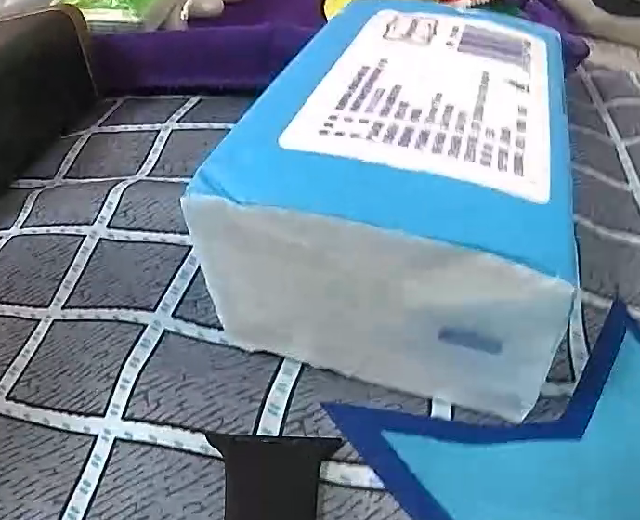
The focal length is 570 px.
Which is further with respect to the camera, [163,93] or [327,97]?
[163,93]

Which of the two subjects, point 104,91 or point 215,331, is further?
point 104,91

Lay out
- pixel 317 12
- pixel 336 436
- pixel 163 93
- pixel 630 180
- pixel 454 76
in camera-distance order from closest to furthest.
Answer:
pixel 336 436 → pixel 454 76 → pixel 630 180 → pixel 163 93 → pixel 317 12

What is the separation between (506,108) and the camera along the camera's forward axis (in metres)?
0.152

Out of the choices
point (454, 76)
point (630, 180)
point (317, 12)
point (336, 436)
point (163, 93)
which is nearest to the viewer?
point (336, 436)

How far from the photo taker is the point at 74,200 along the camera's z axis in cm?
22.1

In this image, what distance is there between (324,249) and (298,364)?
46mm

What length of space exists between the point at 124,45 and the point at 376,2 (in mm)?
133

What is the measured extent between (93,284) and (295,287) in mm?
88

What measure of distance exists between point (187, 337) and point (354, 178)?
7.3cm

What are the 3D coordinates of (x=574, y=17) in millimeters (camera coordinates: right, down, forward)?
(192, -199, 383)

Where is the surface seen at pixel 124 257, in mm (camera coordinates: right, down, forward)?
(-68, -3, 196)

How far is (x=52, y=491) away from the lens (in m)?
0.128

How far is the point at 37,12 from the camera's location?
0.842ft

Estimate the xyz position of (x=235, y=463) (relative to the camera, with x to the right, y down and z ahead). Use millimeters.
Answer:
(-20, 48, 129)

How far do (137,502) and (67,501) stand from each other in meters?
0.020

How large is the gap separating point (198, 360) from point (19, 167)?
0.155 m

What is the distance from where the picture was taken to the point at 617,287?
18.2 centimetres

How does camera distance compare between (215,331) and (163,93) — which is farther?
(163,93)

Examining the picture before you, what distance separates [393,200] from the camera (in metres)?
0.121

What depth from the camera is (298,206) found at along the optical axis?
0.398 ft

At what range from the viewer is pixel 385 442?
0.449 ft

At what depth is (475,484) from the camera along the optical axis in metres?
0.127
